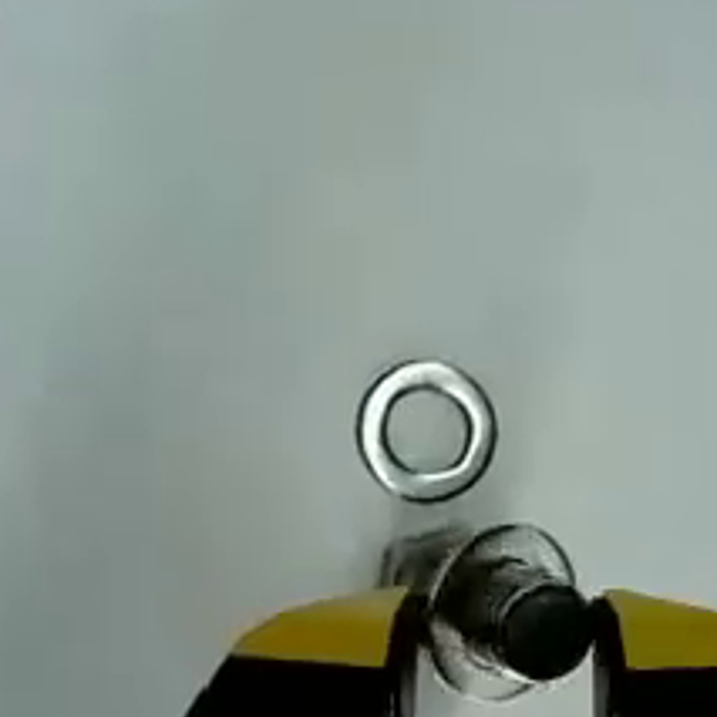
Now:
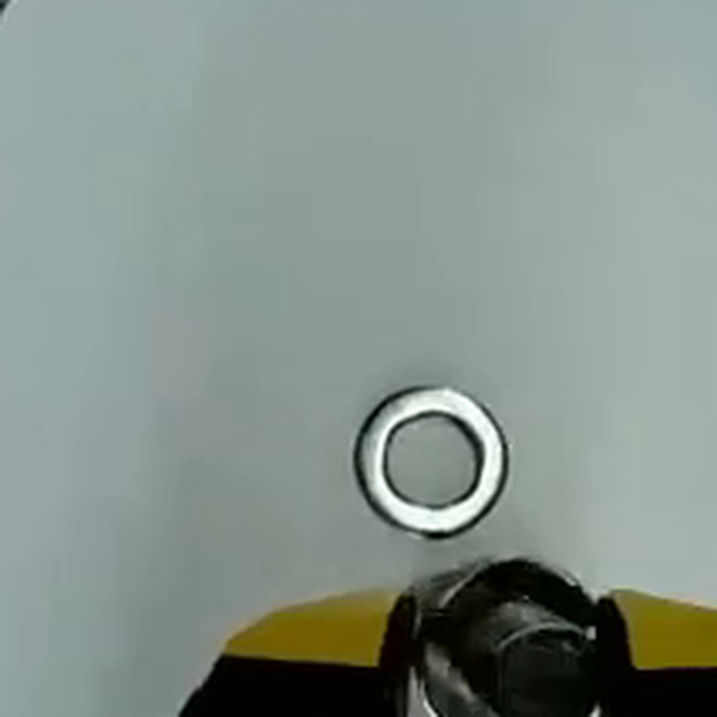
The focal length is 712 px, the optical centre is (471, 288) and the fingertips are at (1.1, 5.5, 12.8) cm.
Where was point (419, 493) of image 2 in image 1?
[412, 458]
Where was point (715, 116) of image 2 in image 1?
[713, 154]
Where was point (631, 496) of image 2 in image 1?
[605, 487]
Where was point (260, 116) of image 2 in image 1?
[300, 80]
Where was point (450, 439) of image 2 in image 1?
[445, 411]
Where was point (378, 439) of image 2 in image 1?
[379, 404]
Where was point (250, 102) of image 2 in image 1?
[291, 65]
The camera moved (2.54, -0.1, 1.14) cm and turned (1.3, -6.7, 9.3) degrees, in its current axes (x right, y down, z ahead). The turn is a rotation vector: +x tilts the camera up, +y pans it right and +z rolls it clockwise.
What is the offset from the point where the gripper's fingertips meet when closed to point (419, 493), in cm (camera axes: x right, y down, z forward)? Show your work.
In image 1: (412, 458)
Lens distortion: small
Without the rotation = (412, 458) rotated by (-1.3, 6.7, -9.3) degrees = (525, 476)
Parallax in x = 525 - 419 = 106 px
Pixels from centre = 525 - 471 = 54 px
Depth = (focal length * move right - pixels from centre * move ahead) / parallax = (712 * 2.54 - 54 * 1.14) / 106 = (1808.48 - 61.56) / 106 = 1746.92 / 106 = 16.5 cm
Right of the camera: about -1.3 cm
Down from the camera: about 4.9 cm
From the fingertips = (right, down, depth) - fingertips = (-1.3, 4.9, 16.5) - (1.1, 5.5, 12.8) = (-2.4, -0.6, 3.7) cm
Would the fingertips close on that exact spot? no
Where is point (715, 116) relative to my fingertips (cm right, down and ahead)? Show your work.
In image 1: (713, 154)
Lens distortion: noticeable, but triangulation still works here
Without the rotation = (713, 154) rotated by (-1.3, 6.7, -9.3) degrees = (783, 119)
Parallax in x = 783 - 715 = 68 px
Pixels from centre = 783 - 471 = 312 px
Depth = (focal length * move right - pixels from centre * move ahead) / parallax = (712 * 2.54 - 312 * 1.14) / 68 = (1808.48 - 355.68) / 68 = 1452.8 / 68 = 21.4 cm
Right of the camera: about 7.8 cm
Down from the camera: about -5.5 cm
From the fingertips = (right, down, depth) - fingertips = (7.8, -5.5, 21.4) - (1.1, 5.5, 12.8) = (6.7, -11.0, 8.6) cm
Would the fingertips close on that exact spot? no
